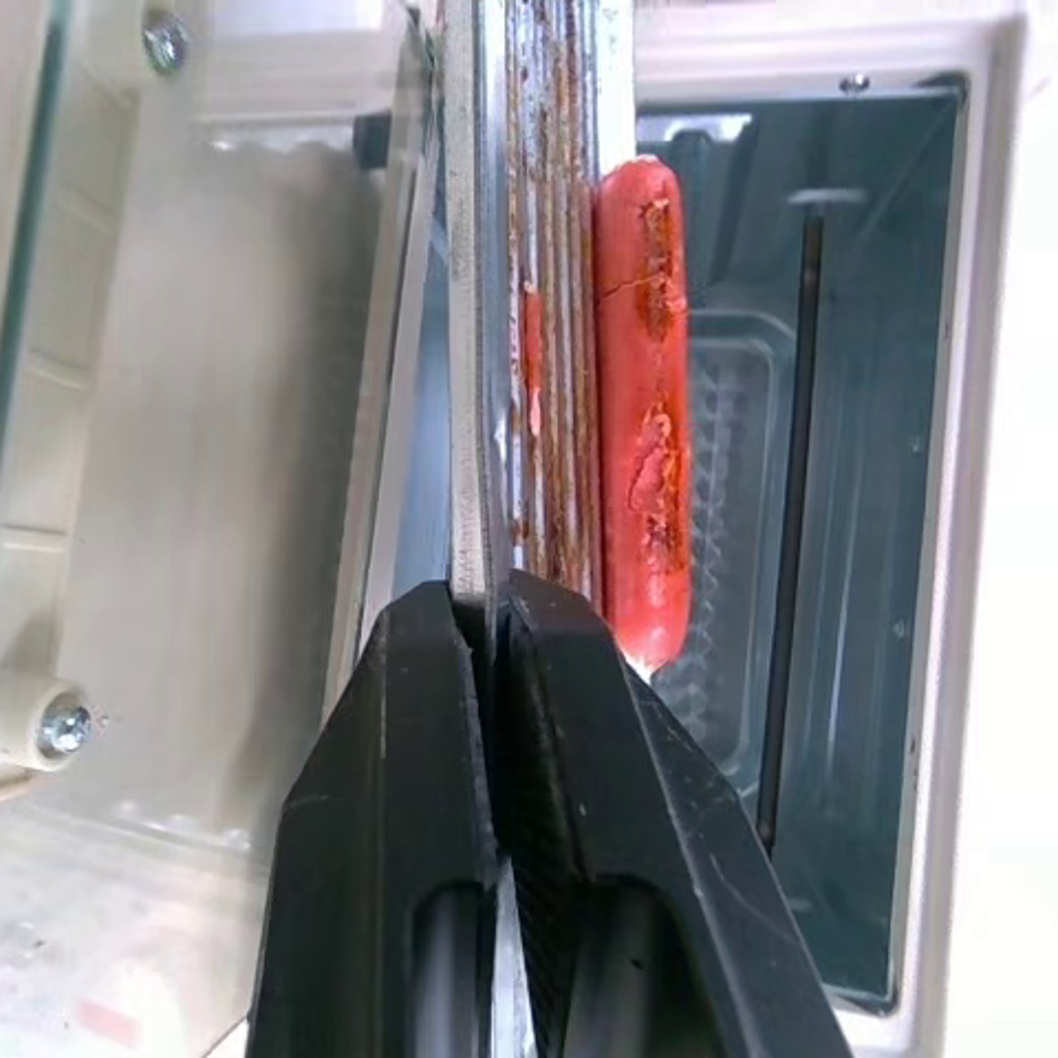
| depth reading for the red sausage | 0.143m |
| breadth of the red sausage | 0.014m |
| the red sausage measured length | 0.086m |
